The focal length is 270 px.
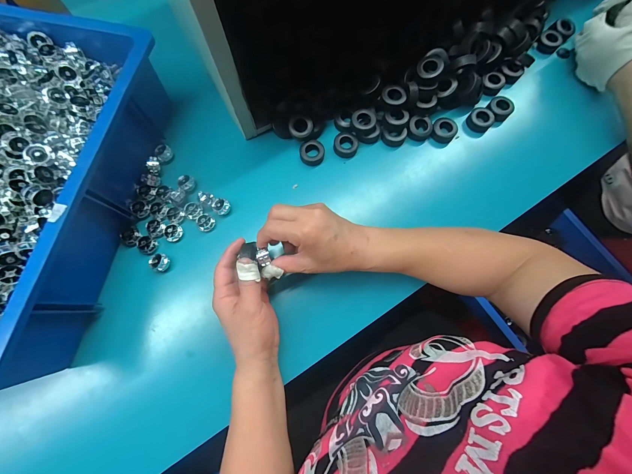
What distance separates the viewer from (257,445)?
0.28 meters

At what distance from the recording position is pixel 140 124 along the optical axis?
1.247 feet

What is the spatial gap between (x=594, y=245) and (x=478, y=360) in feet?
2.08

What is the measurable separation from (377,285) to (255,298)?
0.541 ft

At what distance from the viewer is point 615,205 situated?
0.62 metres

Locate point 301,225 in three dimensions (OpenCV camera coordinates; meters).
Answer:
(-0.015, -0.012, 0.278)

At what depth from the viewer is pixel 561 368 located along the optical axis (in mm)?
210

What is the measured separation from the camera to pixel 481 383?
22.6 centimetres

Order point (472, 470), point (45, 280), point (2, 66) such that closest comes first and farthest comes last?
point (472, 470) → point (45, 280) → point (2, 66)

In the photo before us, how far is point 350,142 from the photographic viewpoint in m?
0.43

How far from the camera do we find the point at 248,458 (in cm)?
27.7

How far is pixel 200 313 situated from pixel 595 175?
88.4 centimetres

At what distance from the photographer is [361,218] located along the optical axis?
15.99 inches

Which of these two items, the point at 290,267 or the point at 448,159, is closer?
the point at 290,267

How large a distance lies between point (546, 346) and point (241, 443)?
31.2cm

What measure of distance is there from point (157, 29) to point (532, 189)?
810 millimetres

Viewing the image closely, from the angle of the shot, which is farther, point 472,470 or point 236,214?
point 236,214

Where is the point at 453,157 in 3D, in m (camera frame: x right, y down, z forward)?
(0.223, -0.130, 0.443)

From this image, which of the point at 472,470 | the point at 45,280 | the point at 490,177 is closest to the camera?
the point at 472,470

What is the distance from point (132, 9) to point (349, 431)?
2.568 ft

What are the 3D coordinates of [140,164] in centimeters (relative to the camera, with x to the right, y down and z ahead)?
(-26.2, -10.9, 40.6)

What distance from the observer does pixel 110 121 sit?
315 millimetres

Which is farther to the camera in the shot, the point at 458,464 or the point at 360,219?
the point at 360,219
